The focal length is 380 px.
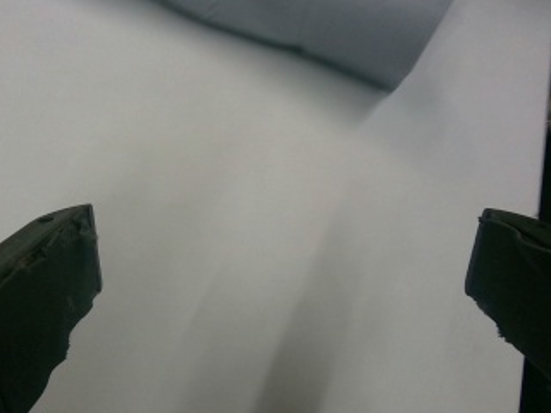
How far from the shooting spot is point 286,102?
0.19 m

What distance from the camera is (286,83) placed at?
198 millimetres

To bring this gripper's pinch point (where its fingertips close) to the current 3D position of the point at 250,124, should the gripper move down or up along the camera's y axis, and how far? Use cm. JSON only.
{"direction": "up", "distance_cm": 4.8}

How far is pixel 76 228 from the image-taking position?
7.9 centimetres

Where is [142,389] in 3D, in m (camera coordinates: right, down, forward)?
(-0.047, 0.064, 0.127)

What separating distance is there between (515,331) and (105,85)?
18.9 centimetres

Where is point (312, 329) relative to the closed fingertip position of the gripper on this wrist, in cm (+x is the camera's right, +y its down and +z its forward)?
(1.3, 4.0, 3.2)

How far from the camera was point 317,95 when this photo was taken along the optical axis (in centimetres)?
19.8

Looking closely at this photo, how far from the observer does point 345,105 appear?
197mm

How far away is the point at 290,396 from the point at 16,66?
19.9 cm

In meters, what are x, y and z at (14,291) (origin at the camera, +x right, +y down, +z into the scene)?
(-0.044, 0.014, 0.059)

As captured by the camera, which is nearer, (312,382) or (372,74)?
(312,382)

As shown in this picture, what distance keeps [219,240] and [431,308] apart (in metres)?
0.09

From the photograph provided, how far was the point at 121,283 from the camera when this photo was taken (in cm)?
14.1

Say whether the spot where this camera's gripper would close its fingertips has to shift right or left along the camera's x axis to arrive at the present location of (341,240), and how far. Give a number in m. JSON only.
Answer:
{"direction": "right", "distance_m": 0.027}

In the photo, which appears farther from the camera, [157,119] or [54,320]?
[157,119]

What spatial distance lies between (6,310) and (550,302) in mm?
95

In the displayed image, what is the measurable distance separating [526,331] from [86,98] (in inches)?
7.44

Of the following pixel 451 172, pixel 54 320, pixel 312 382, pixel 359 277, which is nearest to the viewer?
pixel 54 320

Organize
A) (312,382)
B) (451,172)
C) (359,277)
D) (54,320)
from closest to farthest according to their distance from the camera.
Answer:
(54,320)
(312,382)
(359,277)
(451,172)

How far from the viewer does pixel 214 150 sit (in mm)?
174

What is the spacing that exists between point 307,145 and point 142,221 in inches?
3.34

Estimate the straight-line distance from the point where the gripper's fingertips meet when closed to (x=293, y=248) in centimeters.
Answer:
4.6

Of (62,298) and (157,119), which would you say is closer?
(62,298)

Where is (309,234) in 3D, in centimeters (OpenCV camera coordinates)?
(1.4, 1.2, 16.2)

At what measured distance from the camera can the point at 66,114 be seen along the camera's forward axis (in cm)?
17.0

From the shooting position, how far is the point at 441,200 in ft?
0.59
